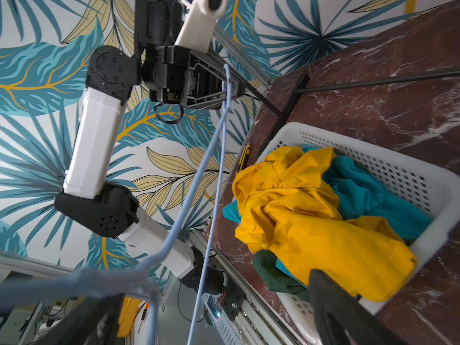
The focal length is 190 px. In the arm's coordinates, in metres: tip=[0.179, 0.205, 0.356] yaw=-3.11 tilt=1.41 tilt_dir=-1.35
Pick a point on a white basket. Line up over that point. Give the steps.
White basket: pixel (426, 185)
Where the gripper would land: below the picture
Offset right in the picture ≈ 0.117 m
Offset up in the picture ≈ 0.142 m
Picture right, in the arm's axes = (cos(yaw), sin(yaw)) = (cos(-3.11), sin(-3.11)) = (-1.000, -0.032)
Picture up, in the arm's axes = (-sin(yaw), cos(yaw)) = (0.032, -1.000)
Move = offset right · picture right + offset up · picture up = 0.117 · (-1.000, -0.032) + 0.142 · (0.032, -1.000) = (-0.112, -0.146) m
Target = tip + move = (0.179, 0.205) + (-0.112, -0.146) = (0.067, 0.059) m
Length of the move = √((-0.112)² + (-0.146)²) = 0.184 m
Lined up before the move (within 0.02 m)? 0.184 ≥ 0.02, so no
